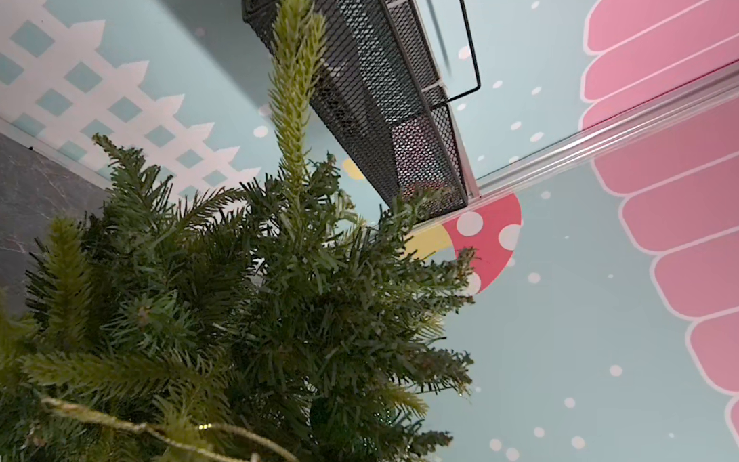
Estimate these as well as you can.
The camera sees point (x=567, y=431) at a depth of 77.1 centimeters.
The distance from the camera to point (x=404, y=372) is 20.0 centimeters.
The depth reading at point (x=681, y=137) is 87.7 centimeters.
